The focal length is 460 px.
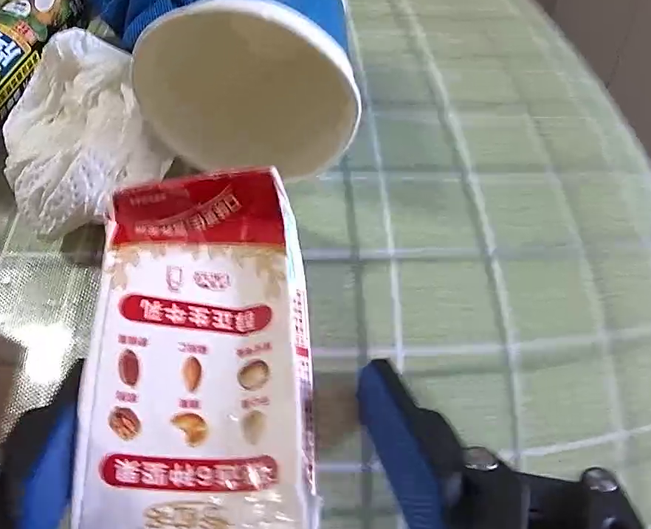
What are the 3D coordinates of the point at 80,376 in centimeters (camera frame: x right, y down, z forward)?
(-5.6, 2.7, 9.3)

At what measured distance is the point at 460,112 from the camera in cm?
18.4

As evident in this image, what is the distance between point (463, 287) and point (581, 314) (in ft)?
0.140

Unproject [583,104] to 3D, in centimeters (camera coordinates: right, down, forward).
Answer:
(13.2, -7.5, 18.9)

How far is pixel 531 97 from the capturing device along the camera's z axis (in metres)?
0.190

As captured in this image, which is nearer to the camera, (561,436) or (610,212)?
(561,436)

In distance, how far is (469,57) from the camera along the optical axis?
0.205 metres

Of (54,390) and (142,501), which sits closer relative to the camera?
(142,501)

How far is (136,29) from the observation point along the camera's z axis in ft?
0.614

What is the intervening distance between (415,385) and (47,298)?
0.125 m

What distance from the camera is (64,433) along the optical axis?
79 mm

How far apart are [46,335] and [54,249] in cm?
3.5

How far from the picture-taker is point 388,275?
14.4cm

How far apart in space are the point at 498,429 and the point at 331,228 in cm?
8.4

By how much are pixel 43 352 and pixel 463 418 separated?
0.132 meters

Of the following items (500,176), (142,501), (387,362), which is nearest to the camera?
(142,501)

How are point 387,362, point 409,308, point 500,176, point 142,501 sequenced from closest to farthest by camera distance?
point 142,501 < point 387,362 < point 409,308 < point 500,176

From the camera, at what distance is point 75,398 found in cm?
8.7

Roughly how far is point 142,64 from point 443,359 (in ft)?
0.413

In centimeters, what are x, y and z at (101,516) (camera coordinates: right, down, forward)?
(-4.2, 5.2, 7.4)

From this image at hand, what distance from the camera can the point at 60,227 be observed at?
139mm

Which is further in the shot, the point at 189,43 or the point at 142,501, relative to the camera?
the point at 189,43

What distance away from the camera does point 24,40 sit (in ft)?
0.536
